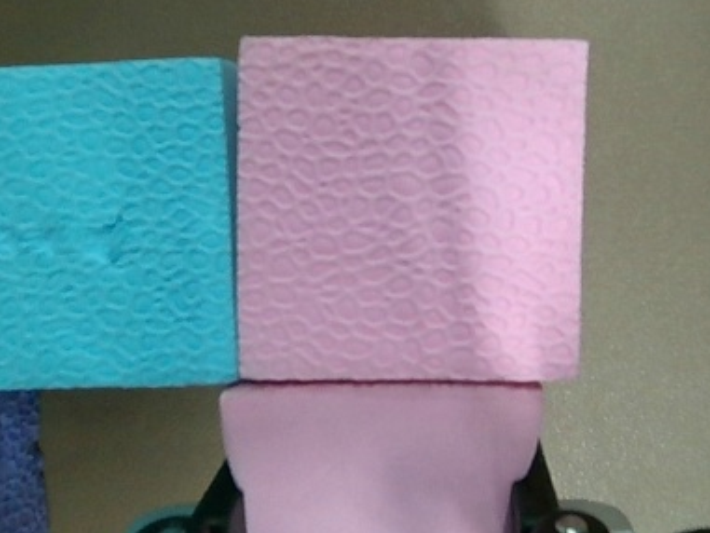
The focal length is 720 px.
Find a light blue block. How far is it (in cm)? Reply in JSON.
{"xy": [69, 189], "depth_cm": 12.7}
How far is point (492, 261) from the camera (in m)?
0.125
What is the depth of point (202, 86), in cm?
12.6
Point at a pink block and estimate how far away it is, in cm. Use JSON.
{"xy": [409, 166], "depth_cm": 12.4}
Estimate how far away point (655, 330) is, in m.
0.189
